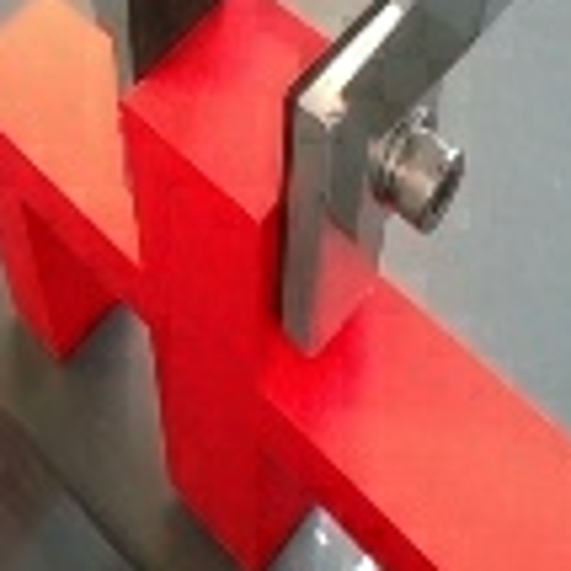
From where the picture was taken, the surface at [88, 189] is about 17.8 cm away.
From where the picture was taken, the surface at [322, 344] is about 15.1 cm away.
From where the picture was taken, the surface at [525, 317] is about 25.4 cm away.
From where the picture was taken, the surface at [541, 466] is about 15.1 cm away.
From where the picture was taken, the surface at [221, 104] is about 14.3 cm away.
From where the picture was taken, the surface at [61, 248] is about 21.7 cm away.
